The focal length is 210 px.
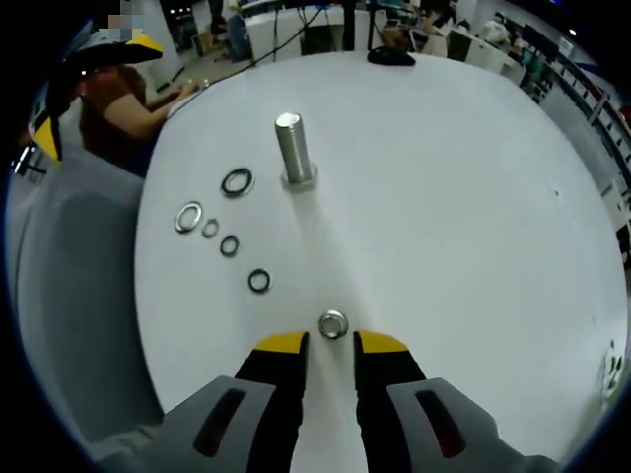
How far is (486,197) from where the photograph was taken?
166 millimetres

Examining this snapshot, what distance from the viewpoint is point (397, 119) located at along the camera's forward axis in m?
0.21

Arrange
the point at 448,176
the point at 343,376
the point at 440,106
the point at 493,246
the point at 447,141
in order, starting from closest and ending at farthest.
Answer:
the point at 343,376
the point at 493,246
the point at 448,176
the point at 447,141
the point at 440,106

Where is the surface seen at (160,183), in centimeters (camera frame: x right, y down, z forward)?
(-20.8, -7.3, 20.0)

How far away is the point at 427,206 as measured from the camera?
0.541 feet

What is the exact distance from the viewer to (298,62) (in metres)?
0.31

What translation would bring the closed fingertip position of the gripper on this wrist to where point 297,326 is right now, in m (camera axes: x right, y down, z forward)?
(-0.022, -0.002, 0.009)

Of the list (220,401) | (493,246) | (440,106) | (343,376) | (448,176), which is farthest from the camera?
(440,106)

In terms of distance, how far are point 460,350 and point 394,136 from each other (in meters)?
0.22

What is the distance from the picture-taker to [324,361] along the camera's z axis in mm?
125

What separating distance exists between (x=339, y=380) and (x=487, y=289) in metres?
0.14

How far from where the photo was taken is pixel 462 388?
0.341 feet

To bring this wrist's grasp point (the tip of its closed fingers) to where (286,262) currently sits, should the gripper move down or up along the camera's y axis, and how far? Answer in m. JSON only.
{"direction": "up", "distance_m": 0.045}

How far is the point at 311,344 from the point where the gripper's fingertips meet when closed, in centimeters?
1.6

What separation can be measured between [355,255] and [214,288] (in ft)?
0.37

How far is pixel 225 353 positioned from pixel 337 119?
0.26 m

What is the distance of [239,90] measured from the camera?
10.75 inches

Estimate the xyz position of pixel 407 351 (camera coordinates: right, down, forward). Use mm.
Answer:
(37, 49, 78)

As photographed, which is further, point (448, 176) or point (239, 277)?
point (448, 176)

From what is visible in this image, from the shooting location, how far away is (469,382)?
105mm

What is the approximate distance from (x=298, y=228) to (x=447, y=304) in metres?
0.13

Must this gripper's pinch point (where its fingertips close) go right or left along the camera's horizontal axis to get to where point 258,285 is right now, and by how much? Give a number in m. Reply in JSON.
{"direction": "left", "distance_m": 0.051}

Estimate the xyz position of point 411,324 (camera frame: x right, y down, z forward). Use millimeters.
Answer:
(63, 60, 130)

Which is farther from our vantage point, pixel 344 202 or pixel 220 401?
pixel 344 202

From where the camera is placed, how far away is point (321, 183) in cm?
17.8

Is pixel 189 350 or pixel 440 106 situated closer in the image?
pixel 189 350

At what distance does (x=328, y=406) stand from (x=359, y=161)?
20.7cm
